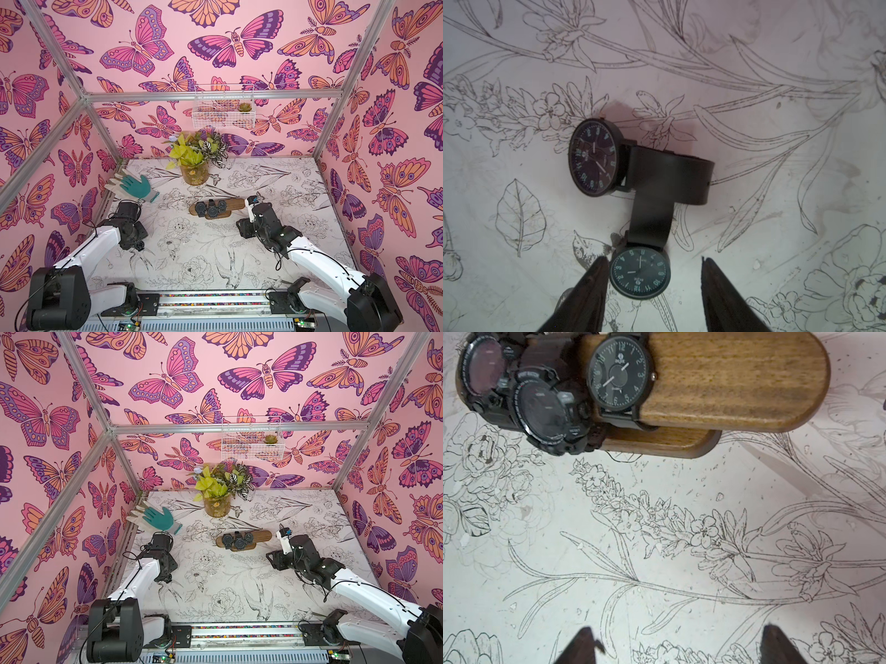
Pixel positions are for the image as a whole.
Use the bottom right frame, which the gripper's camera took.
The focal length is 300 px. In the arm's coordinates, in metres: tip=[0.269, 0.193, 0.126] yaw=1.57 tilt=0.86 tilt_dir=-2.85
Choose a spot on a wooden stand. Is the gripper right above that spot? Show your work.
Wooden stand: at (734, 378)
Going straight down, the gripper lands at: (735, 618)
Gap right in the image ≈ 0.020 m
Gap up in the image ≈ 0.111 m
Image right, in the arm's axes = (cos(yaw), sin(yaw)) = (cos(1.57), sin(1.57)) = (0.001, 1.000)
Image up, in the arm's axes = (-sin(yaw), cos(yaw)) = (-1.000, 0.001)
Move = gap right * image right + gap up * image up = 0.020 * (0.001, 1.000) + 0.111 * (-1.000, 0.001) = (-0.111, 0.020) m
Target = tip + move = (0.269, 0.193) + (-0.111, 0.020) = (0.158, 0.213) m
Length of the move = sqrt((-0.111)^2 + 0.020^2) = 0.113 m
Lined up (within 0.02 m)? 0.113 >= 0.02, so no
